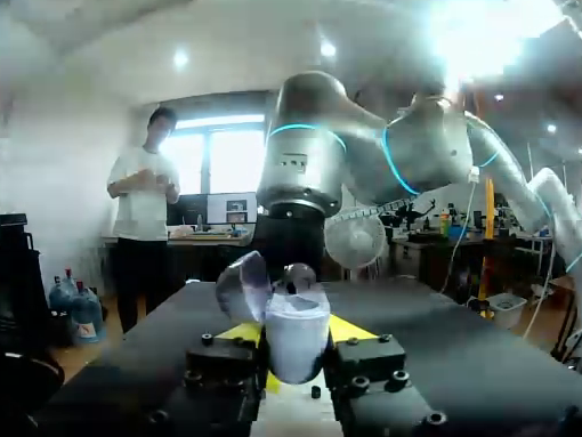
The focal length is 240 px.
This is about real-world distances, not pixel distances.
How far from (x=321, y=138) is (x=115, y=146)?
326.6 centimetres

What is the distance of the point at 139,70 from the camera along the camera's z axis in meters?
1.940

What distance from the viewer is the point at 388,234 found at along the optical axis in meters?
1.801

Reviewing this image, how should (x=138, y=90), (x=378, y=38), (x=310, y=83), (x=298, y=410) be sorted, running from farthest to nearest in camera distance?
(x=138, y=90) → (x=378, y=38) → (x=310, y=83) → (x=298, y=410)

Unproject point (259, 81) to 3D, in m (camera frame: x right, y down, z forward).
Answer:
(-0.390, -1.685, 2.598)

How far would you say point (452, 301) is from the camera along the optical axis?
0.440 metres

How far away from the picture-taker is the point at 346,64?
7.431 ft

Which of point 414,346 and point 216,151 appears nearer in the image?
point 414,346

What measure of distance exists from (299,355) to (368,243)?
1086 millimetres

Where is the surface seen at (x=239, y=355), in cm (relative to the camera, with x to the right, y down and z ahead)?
(-1.9, 4.9, 7.5)

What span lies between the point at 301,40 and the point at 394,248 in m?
2.117

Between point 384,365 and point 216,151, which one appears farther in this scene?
point 216,151

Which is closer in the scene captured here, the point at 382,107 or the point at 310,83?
the point at 310,83

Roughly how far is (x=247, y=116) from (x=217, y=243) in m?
1.760

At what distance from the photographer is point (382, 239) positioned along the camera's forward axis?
1209 millimetres

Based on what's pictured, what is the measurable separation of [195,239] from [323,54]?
7.520 feet

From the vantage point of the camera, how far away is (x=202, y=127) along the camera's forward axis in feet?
9.792

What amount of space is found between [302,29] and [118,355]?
2.487m

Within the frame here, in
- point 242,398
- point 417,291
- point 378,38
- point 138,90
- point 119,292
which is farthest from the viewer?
point 138,90

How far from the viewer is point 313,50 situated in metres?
2.049

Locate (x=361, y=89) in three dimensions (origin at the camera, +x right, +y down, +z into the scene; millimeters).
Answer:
(916, -1711, 2755)

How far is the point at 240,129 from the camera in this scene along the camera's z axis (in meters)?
2.993

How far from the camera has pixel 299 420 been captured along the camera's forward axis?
0.172 metres
